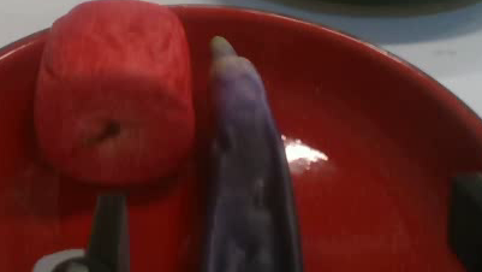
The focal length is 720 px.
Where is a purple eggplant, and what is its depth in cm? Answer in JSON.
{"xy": [251, 260], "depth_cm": 23.6}
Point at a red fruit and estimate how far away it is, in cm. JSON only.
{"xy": [113, 99], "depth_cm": 27.2}
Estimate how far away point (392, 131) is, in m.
0.309
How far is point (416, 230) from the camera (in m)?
0.283
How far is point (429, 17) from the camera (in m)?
0.398
